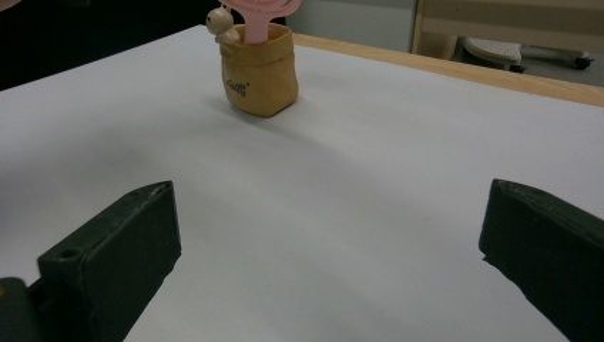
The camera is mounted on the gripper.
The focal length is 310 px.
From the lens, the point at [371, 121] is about 31.0 centimetres away.
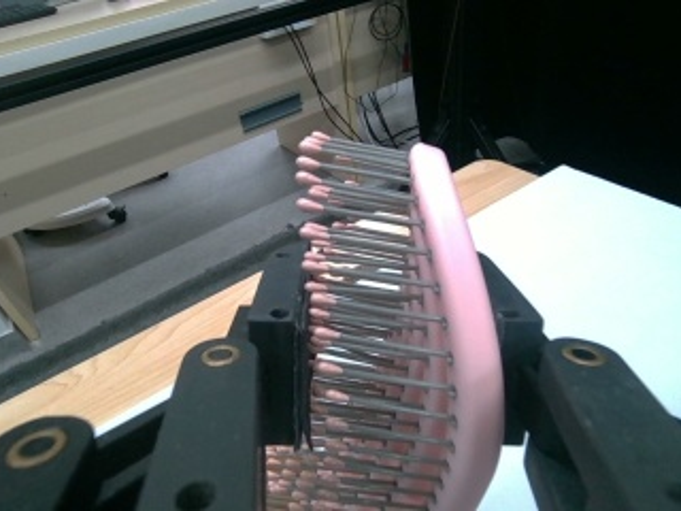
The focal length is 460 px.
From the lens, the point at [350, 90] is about 155.9 centimetres away.
